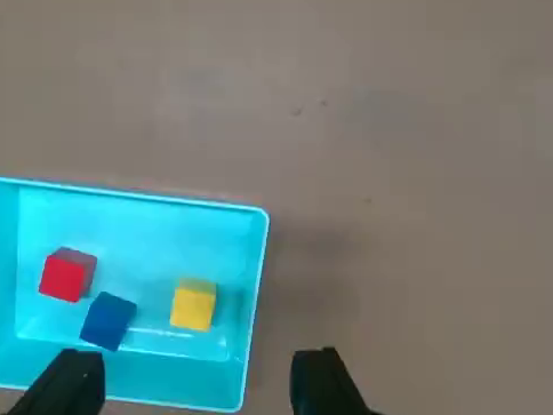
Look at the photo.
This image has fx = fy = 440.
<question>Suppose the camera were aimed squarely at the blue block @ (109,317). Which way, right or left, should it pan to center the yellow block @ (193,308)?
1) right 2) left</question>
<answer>1) right</answer>
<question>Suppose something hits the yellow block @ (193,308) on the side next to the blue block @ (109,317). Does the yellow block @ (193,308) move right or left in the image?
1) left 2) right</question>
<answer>2) right</answer>
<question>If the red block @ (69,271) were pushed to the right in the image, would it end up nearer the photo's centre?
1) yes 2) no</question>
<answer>1) yes</answer>
